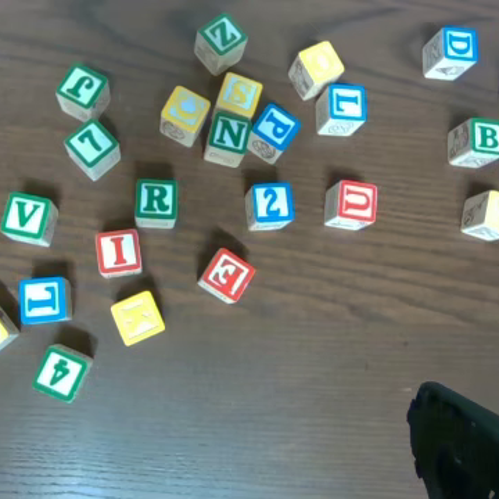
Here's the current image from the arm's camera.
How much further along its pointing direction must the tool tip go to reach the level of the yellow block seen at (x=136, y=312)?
approx. 19.3 cm

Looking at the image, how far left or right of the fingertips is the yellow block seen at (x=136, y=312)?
left 3.7 cm

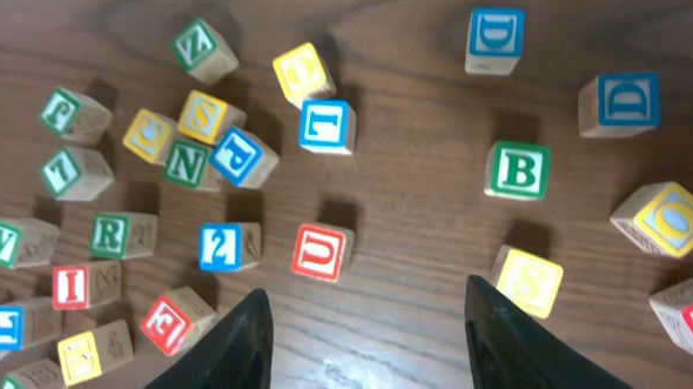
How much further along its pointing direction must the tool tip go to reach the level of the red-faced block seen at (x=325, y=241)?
approx. 12.5 cm

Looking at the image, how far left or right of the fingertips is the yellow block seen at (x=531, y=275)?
right 9.6 cm

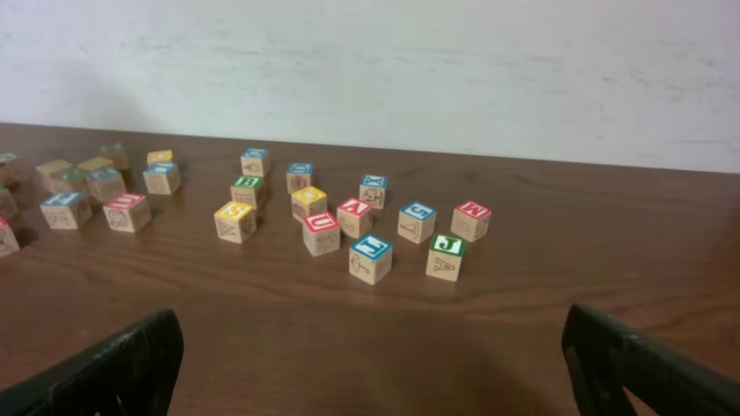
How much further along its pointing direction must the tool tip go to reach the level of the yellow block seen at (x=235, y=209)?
approx. 28.2 cm

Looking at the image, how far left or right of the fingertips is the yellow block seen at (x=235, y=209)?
left 13.8 cm

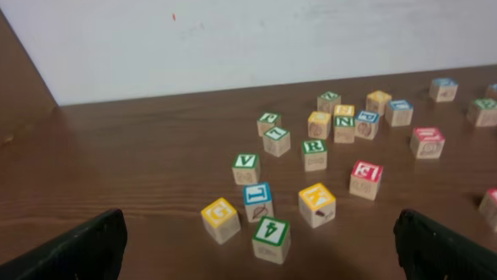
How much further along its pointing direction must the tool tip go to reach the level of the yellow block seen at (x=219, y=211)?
approx. 15.7 cm

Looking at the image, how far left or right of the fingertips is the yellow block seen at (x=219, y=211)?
left 4.2 cm

